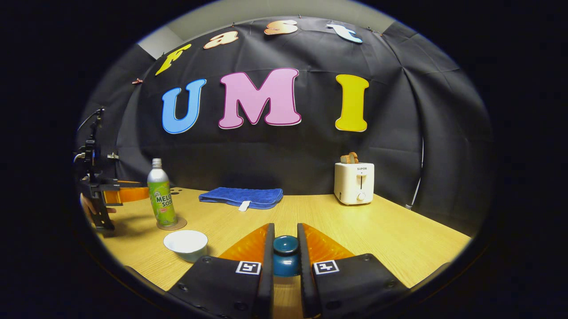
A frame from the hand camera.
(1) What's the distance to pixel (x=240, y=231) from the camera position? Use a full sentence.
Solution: Measured from the camera, pixel (x=240, y=231) is 313 millimetres away.
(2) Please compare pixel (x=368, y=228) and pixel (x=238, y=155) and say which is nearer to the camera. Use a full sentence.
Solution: Comparing pixel (x=368, y=228) with pixel (x=238, y=155), the nearer to the camera is pixel (x=368, y=228).
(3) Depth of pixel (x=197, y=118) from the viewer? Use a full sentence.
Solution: The z-distance from the camera to pixel (x=197, y=118) is 590 millimetres.
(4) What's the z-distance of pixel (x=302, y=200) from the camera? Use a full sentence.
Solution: Seen from the camera, pixel (x=302, y=200) lies at a depth of 607 millimetres.
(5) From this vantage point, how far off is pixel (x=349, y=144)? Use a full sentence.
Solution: The depth of pixel (x=349, y=144) is 610 millimetres.
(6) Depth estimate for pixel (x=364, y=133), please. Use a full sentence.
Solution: The distance between the lens and pixel (x=364, y=133) is 578 millimetres.
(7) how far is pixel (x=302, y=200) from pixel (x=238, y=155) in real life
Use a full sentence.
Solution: Pixel (x=238, y=155) and pixel (x=302, y=200) sit about 379 millimetres from each other.
